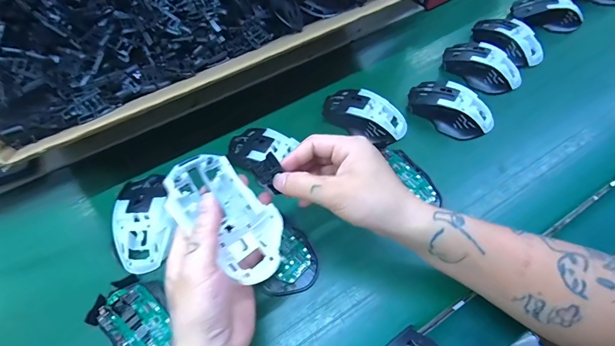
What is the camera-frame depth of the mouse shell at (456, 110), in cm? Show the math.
Edges: (417, 85), (487, 133)
Real size across the view ≈ 11.5 cm
Apparent size = √((487 − 417)² + (133 − 85)²) = 85 px
Focal length ≈ 330 px
Depth = focal length × real size ÷ apparent size = 330 × 11.5 ÷ 85 = 44.6 cm
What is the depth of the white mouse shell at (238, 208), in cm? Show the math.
Edges: (175, 165), (278, 269)
Real size across the view ≈ 12.6 cm
Apparent size = √((278 − 175)² + (269 − 165)²) = 146 px
Depth = focal length × real size ÷ apparent size = 330 × 12.6 ÷ 146 = 28.5 cm
